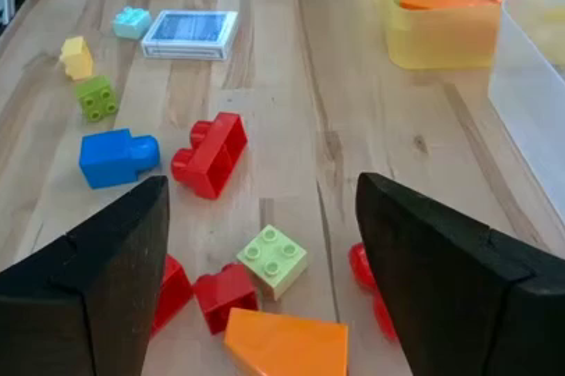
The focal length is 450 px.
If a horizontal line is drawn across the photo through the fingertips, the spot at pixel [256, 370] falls below it.
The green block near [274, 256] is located 7.2in from the end effector's fingertips.
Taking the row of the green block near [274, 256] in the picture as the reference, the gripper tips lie above it.
